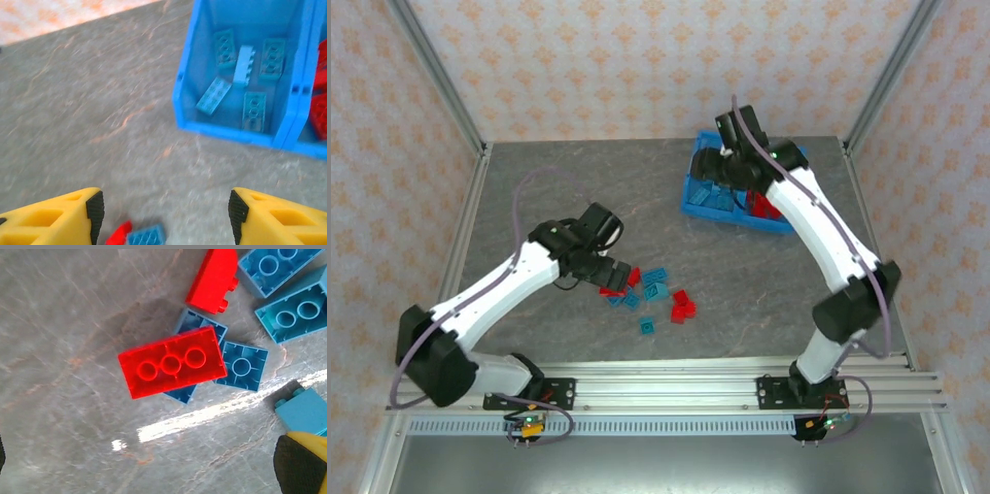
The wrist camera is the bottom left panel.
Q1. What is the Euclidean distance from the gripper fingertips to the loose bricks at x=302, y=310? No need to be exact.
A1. about 16 cm

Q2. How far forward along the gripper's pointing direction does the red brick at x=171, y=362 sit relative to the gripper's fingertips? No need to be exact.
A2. about 9 cm

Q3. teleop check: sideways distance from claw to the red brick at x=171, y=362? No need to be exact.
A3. 2 cm right

